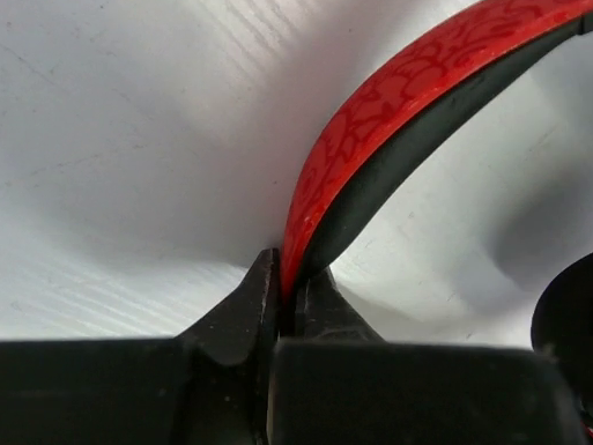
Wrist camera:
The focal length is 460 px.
<question>Depth estimate for the headband located at [414, 91], please. Answer in cm.</question>
<answer>approx. 8.9 cm</answer>
<question>Length of the straight line joining point [510, 109] and the headband located at [414, 91] (cm)?</question>
<answer>approx. 7.2 cm</answer>
<question>Could you estimate how far point [209, 76] is from the camera (cm)?</question>
<answer>approx. 11.3 cm</answer>
